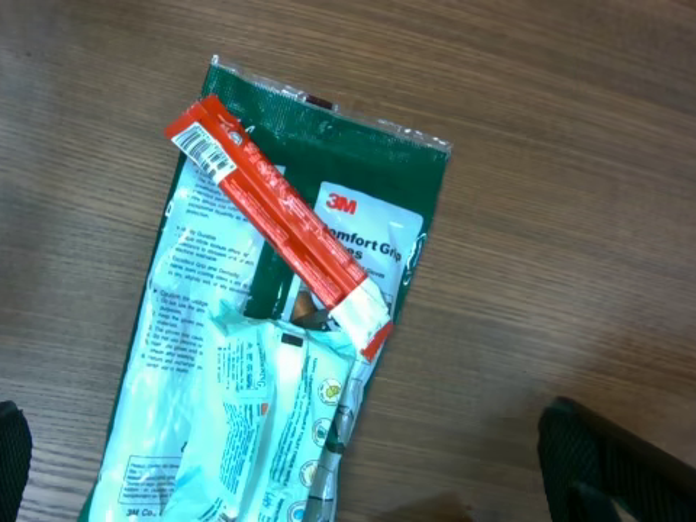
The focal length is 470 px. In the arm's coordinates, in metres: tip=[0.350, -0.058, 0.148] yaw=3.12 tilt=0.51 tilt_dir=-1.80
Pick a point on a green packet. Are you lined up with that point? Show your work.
Green packet: at (363, 167)
Spot straight below the gripper: (262, 345)
Offset right in the picture ≈ 0.055 m
Offset up in the picture ≈ 0.092 m
Picture right, in the arm's axes = (cos(yaw), sin(yaw)) = (cos(3.12), sin(3.12)) = (-1.000, 0.022)
Picture up, in the arm's axes = (-sin(yaw), cos(yaw)) = (-0.022, -1.000)
Move = offset right · picture right + offset up · picture up = 0.055 · (-1.000, 0.022) + 0.092 · (-0.022, -1.000) = (-0.057, -0.091) m
New position = tip + move = (0.350, -0.058) + (-0.057, -0.091) = (0.293, -0.149) m
Distance to move = √((-0.057)² + (-0.091)²) = 0.107 m
Lined up (within 0.02 m)? 0.107 ≥ 0.02, so no
